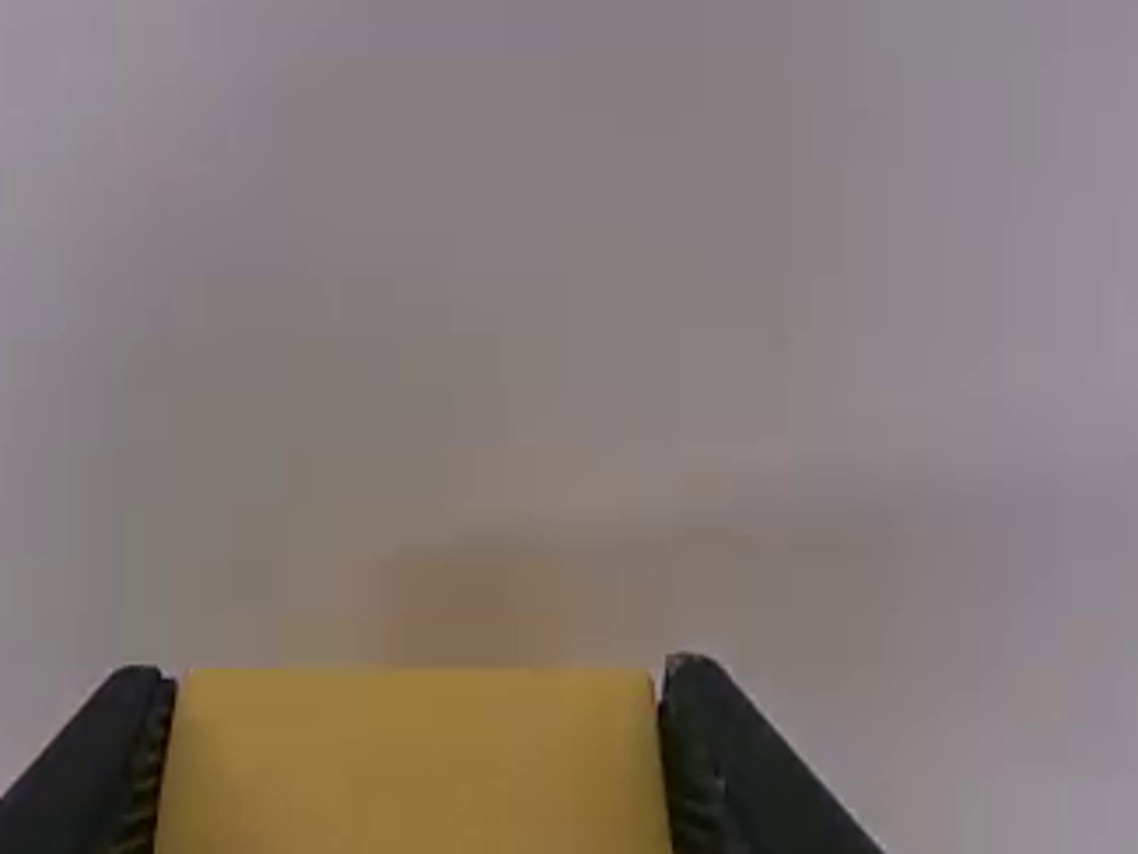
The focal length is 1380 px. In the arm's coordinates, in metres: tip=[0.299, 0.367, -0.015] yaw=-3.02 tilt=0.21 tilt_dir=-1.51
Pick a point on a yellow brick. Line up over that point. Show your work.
Yellow brick: pixel (407, 813)
Spot straight below the gripper: (410, 739)
Error right in the picture ≈ -0.001 m
Error up in the picture ≈ 0.003 m
Picture right, in the arm's axes = (cos(yaw), sin(yaw)) = (cos(-3.02), sin(-3.02)) = (-0.993, -0.121)
Picture up, in the arm's axes = (-sin(yaw), cos(yaw)) = (0.121, -0.993)
Move = error right · picture right + error up · picture up = -0.001 · (-0.993, -0.121) + 0.003 · (0.121, -0.993) = (0.001, -0.003) m
New position = tip + move = (0.299, 0.367) + (0.001, -0.003) = (0.300, 0.364) m
Distance to move = √(0.001² + (-0.003)²) = 0.003 m
Lined up before moving (within 0.02 m)? 0.003 < 0.02, so yes
